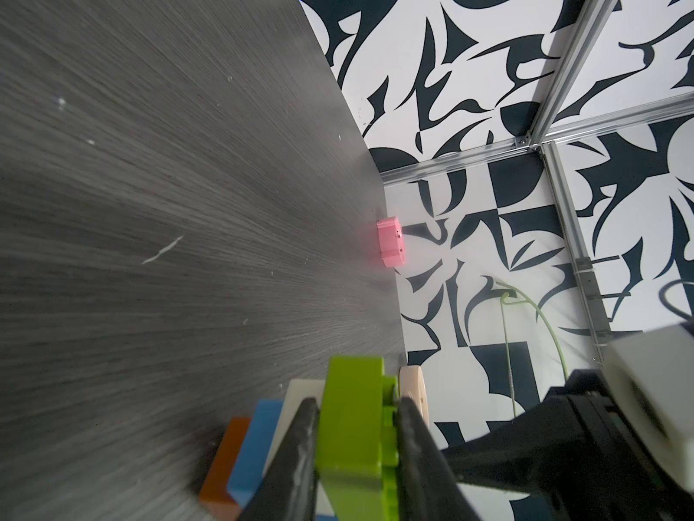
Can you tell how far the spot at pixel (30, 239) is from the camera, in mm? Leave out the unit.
85

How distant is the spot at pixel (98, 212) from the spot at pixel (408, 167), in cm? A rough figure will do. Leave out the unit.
82

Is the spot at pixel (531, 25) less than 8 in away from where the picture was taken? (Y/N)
N

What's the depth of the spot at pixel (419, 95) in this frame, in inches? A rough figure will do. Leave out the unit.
23

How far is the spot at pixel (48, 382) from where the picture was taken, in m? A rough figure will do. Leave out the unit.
0.09

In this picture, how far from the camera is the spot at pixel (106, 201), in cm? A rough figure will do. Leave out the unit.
11

